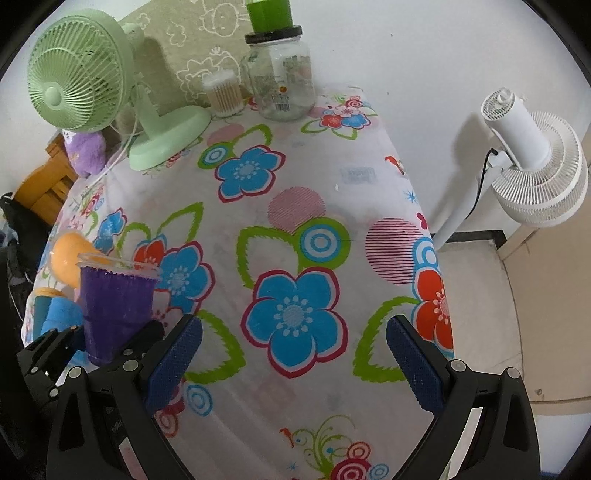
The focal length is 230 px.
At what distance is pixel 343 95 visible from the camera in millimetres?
320

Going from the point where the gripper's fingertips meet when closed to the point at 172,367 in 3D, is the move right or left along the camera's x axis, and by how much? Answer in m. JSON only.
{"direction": "left", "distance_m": 0.052}

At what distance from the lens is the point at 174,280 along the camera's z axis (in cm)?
19.6

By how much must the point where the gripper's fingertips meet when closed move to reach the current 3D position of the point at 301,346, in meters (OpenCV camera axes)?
(0.004, 0.033, 0.027)

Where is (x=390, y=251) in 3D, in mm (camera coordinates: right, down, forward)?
(82, -1, 181)

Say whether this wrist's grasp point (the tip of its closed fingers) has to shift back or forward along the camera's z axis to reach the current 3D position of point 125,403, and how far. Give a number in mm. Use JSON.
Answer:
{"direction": "back", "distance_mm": 85}

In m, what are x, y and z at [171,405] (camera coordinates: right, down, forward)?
(-0.104, 0.131, 0.141)

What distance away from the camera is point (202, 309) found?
179 mm

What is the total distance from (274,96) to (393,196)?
198 millimetres

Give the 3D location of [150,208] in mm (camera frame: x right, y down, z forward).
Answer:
(-187, -57, 250)

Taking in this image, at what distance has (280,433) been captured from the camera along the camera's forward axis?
0.415 ft

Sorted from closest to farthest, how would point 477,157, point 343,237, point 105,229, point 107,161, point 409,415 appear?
point 409,415 → point 343,237 → point 105,229 → point 107,161 → point 477,157

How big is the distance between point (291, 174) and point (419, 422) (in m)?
0.262

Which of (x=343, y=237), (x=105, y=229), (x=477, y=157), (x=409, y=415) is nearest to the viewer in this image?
(x=409, y=415)

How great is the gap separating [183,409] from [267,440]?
0.074 meters

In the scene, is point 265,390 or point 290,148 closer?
point 265,390

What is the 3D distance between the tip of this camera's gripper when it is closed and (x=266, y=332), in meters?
0.048

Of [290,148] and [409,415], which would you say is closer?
[409,415]

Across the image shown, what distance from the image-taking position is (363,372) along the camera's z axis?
0.464ft

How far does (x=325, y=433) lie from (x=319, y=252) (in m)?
0.145

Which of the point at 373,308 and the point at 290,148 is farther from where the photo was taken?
the point at 290,148

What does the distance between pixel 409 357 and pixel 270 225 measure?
16.2 cm

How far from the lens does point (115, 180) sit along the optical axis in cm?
31.0

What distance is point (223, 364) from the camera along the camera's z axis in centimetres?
15.6

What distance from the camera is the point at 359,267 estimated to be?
0.179m

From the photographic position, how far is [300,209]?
0.213m

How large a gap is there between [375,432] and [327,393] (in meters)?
0.050
